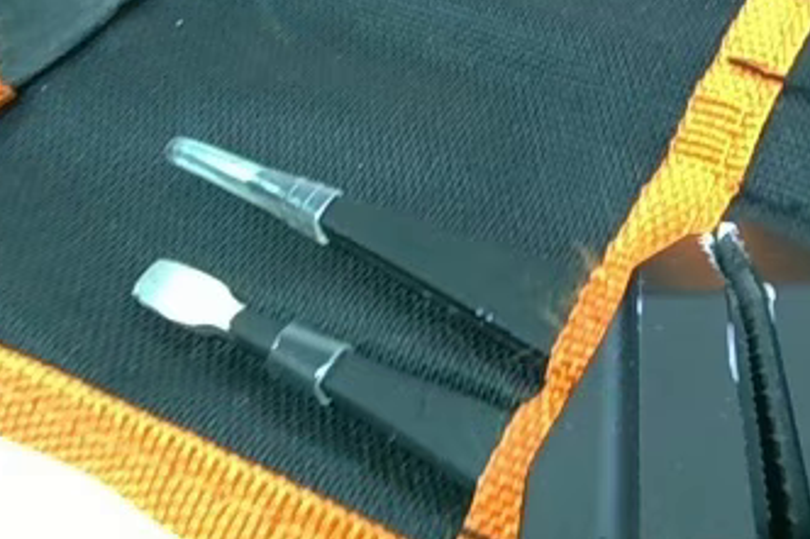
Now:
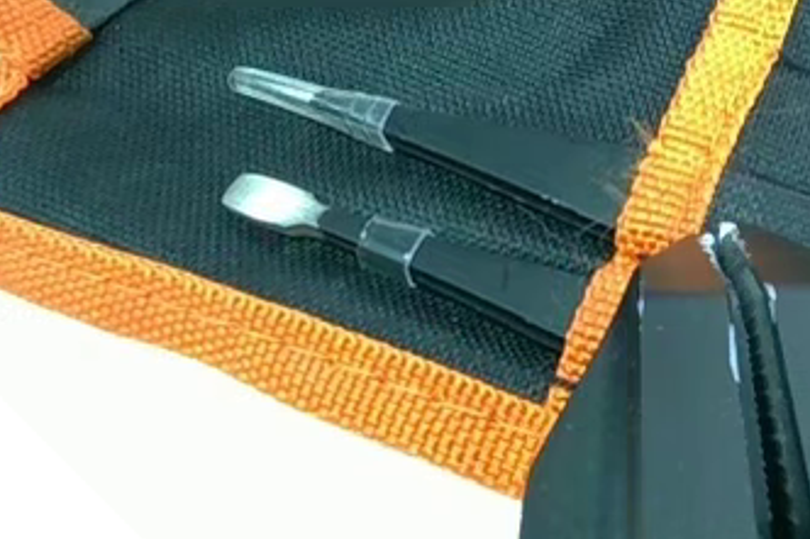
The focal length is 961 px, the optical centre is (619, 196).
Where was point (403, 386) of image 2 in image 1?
[298, 528]
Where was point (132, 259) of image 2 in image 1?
[21, 361]
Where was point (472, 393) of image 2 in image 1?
out of view
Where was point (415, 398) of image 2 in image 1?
out of view
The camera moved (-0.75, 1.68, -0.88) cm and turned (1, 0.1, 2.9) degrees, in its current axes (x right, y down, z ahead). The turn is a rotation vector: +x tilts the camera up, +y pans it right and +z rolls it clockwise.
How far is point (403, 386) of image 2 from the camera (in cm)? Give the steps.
Match in image 1: (298, 528)
Lens distortion: small
Without the rotation = (298, 528) rotated by (-1, -0.1, -2.9) degrees = (312, 563)
Shift in y = 563 - 386 = 177 px
Pixels from centre = 563 - 196 = 367 px
Depth = (focal length · move down - pixels from centre · move ahead) / shift = (961 · 1.68 - 367 · (-0.88)) / 177 = (1614.48 - (-322.96)) / 177 = 1937.44 / 177 = 10.9 cm
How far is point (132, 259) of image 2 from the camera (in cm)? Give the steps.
Match in image 1: (21, 361)
Lens distortion: small
Without the rotation = (21, 361) rotated by (-1, -0.1, -2.9) degrees = (26, 409)
Shift in y = 409 - 259 = 150 px
Pixels from centre = 409 - 196 = 213 px
Depth = (focal length · move down - pixels from centre · move ahead) / shift = (961 · 1.68 - 213 · (-0.88)) / 150 = (1614.48 - (-187.44)) / 150 = 1801.92 / 150 = 12.0 cm
